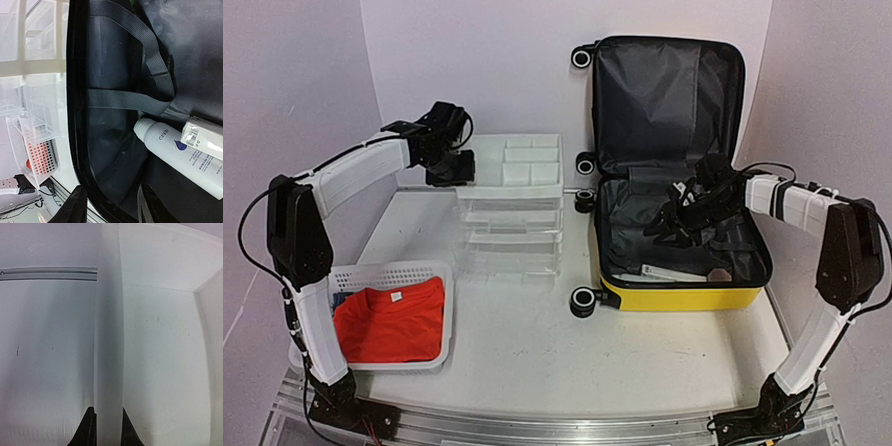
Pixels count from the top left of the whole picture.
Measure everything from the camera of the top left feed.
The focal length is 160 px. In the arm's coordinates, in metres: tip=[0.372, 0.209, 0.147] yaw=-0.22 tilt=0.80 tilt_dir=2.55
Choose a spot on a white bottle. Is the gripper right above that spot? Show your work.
White bottle: at (185, 160)
Spot straight below the gripper: (178, 142)
Gap right in the image ≈ 0.012 m
Gap up in the image ≈ -0.018 m
Image right, in the arm's axes = (cos(yaw), sin(yaw)) = (cos(-0.22), sin(-0.22)) = (0.976, -0.218)
Image up, in the arm's axes = (-sin(yaw), cos(yaw)) = (0.218, 0.976)
Move = gap right × image right + gap up × image up = 0.012 × (0.976, -0.218) + (-0.018) × (0.218, 0.976) = (0.008, -0.020) m
Goal = tip + move = (0.372, 0.209) + (0.008, -0.020) = (0.380, 0.189) m
Distance to move = √(0.008² + (-0.020)²) = 0.022 m
Lined up (within 0.02 m)? 0.022 ≥ 0.02, so no
